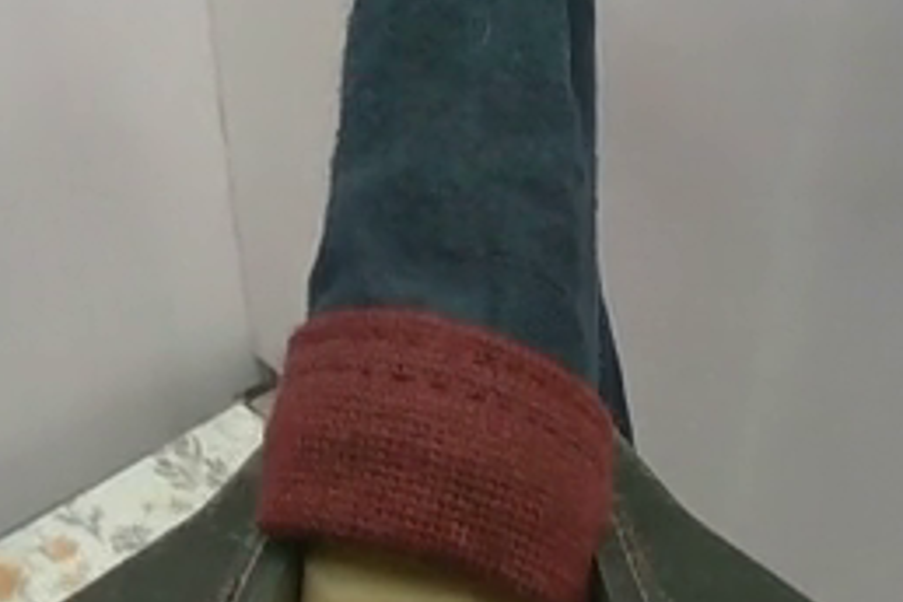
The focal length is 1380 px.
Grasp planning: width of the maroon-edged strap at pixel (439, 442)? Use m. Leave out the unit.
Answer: 0.017
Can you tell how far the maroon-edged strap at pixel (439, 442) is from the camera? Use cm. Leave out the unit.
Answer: 9.8
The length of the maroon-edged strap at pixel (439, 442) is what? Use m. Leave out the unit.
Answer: 0.027
